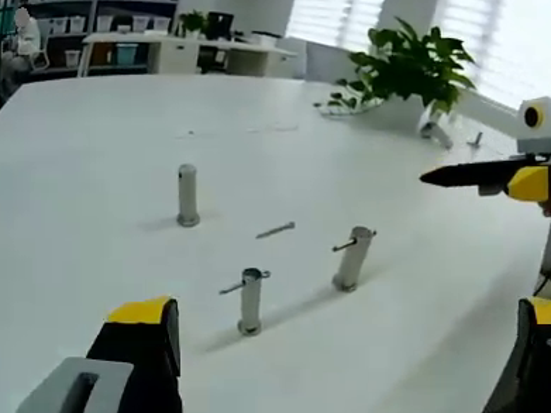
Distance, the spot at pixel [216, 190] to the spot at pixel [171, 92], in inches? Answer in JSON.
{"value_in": 21.1}
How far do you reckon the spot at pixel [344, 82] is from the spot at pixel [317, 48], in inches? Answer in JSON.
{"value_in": 24.6}
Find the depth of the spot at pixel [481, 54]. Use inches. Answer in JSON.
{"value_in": 70.7}
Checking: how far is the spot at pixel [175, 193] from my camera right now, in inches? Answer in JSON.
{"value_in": 14.5}
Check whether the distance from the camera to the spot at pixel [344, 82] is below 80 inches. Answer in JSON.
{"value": true}
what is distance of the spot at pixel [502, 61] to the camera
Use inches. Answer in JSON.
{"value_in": 65.4}
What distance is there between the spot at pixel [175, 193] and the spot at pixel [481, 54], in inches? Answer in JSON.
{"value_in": 102.7}
